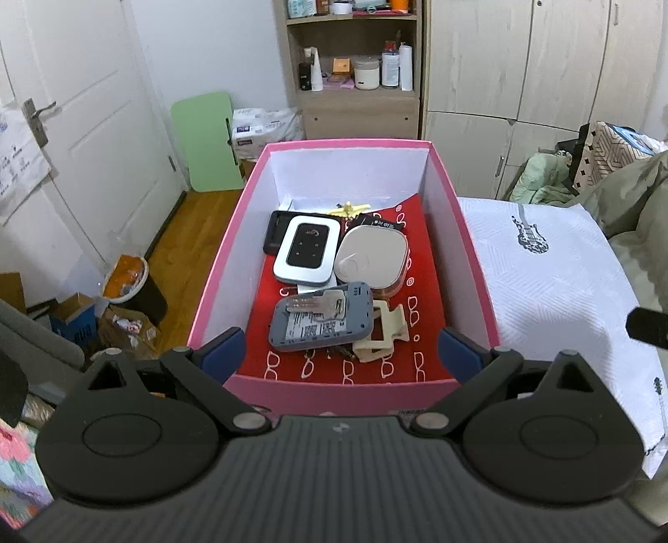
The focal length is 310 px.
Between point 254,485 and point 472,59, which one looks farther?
point 472,59

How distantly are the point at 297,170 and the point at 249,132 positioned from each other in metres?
1.059

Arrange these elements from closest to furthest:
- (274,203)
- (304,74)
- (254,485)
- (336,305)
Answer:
(254,485), (336,305), (274,203), (304,74)

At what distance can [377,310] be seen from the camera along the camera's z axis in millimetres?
288

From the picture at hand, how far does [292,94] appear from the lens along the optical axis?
3.594 feet

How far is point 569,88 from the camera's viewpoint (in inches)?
33.06

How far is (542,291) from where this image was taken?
1.071 ft

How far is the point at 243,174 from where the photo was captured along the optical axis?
156.1 cm

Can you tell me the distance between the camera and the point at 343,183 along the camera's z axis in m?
0.394

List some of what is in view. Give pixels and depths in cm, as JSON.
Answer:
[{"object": "black case", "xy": [275, 233], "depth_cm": 36.0}, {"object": "bin", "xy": [125, 284], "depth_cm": 94.3}, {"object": "pink box", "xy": [467, 247], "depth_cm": 24.1}, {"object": "white cloth", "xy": [550, 284], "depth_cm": 33.2}, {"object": "beige rounded case", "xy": [371, 257], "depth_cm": 32.0}, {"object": "small gold airplane", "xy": [348, 207], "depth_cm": 37.8}]

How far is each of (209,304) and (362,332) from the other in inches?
4.81

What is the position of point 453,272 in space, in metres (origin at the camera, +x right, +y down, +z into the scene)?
(0.103, 0.012, 0.273)

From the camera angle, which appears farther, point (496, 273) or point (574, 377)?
point (496, 273)

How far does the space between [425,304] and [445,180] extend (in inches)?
5.06

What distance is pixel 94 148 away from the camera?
0.960 meters

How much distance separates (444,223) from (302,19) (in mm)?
1021

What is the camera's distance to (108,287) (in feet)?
2.937

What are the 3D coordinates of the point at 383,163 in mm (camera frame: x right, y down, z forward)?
(51, -119, 373)
